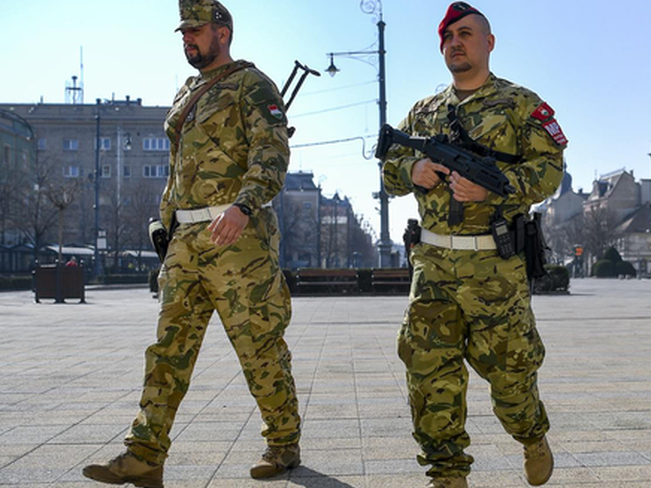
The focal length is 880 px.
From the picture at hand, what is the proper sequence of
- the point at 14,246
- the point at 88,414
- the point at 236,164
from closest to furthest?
the point at 236,164
the point at 88,414
the point at 14,246

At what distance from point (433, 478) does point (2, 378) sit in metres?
5.17

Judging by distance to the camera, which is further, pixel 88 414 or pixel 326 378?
pixel 326 378

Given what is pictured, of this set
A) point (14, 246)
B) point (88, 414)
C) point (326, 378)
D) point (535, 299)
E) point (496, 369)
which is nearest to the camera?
point (496, 369)

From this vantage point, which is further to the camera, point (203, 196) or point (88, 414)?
point (88, 414)

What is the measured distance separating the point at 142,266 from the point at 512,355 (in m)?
75.2

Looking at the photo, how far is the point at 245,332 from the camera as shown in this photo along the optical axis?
3.76 m

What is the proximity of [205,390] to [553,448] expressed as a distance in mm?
3075

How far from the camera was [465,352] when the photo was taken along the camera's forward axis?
135 inches

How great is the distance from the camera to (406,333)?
3.42 m

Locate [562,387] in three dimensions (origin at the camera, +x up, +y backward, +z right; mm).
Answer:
(-1081, -6489, 1783)

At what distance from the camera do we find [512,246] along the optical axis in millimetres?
3312

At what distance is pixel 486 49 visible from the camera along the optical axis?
3.56 meters

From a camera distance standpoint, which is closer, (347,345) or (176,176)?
(176,176)

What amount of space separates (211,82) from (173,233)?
703 millimetres

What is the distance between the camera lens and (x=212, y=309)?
3962 mm

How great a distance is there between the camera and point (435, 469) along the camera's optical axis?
129 inches

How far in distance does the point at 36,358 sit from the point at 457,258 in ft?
22.1

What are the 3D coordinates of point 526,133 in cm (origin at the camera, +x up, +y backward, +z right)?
(44, -346, 81)

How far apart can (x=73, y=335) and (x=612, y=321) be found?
8177 millimetres

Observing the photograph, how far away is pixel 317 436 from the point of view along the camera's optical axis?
188 inches

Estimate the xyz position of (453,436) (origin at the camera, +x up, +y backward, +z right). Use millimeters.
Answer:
(-726, -3280, 482)

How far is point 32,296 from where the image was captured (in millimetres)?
31750
